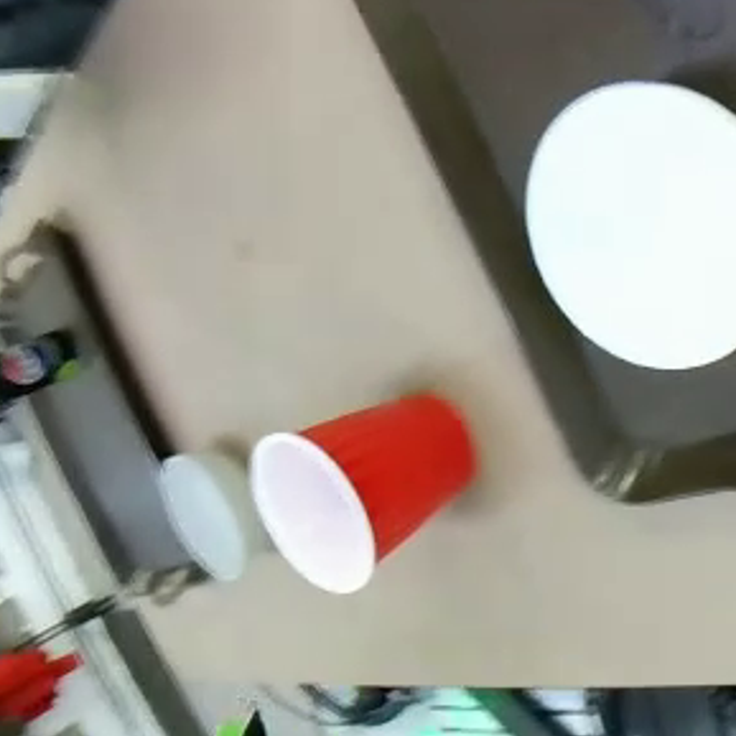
Horizontal move in the image needed to bring the red cup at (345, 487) to the white bowl at (658, 199): right.
The way the red cup must go, vertically in the frame, to land at the white bowl at (658, 199) is up.
